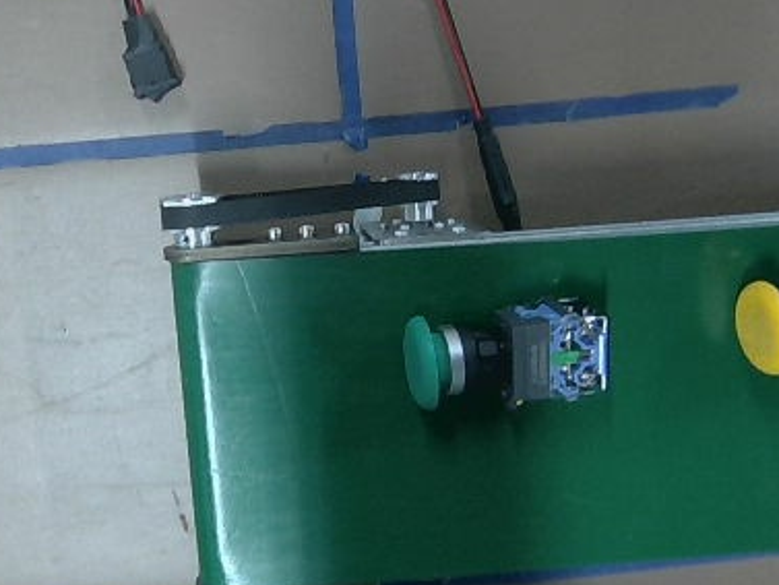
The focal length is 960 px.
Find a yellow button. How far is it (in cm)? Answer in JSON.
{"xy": [771, 329], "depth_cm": 38.4}
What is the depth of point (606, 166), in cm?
46.7
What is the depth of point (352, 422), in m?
0.409
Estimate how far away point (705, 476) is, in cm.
41.8
